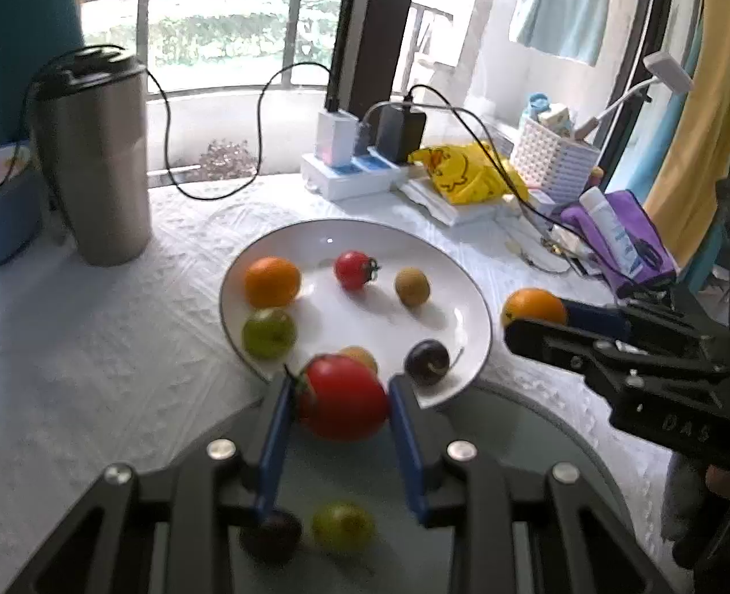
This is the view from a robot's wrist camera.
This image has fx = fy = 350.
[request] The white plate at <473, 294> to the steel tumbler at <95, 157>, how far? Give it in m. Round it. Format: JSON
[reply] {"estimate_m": 0.28}
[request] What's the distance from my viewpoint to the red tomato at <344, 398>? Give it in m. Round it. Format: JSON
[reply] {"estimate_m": 0.11}
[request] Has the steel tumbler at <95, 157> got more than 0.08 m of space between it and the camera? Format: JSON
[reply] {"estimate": true}
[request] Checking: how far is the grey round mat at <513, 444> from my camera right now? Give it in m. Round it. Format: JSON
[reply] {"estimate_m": 0.19}
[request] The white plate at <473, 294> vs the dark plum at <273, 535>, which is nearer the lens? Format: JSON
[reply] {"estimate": "dark plum"}
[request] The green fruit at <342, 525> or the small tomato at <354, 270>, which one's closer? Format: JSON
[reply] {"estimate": "green fruit"}
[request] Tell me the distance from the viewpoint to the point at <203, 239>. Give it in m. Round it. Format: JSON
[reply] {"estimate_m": 0.28}
